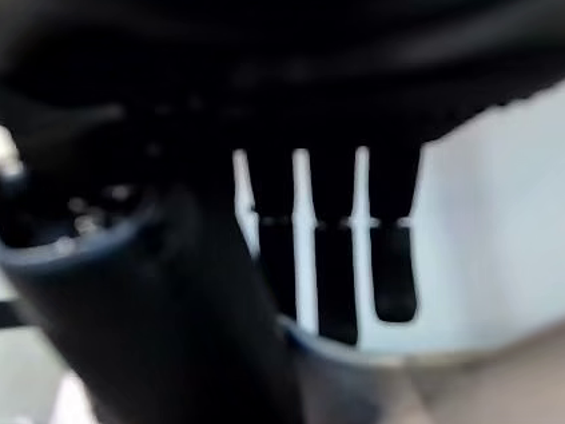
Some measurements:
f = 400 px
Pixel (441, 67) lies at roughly 46 mm from the camera.
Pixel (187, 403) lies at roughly 68 mm from the camera.
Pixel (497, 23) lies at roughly 43 mm from the camera.
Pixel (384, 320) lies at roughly 107 mm from the camera.
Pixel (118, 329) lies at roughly 57 mm from the camera.
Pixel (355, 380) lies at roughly 105 mm from the camera.
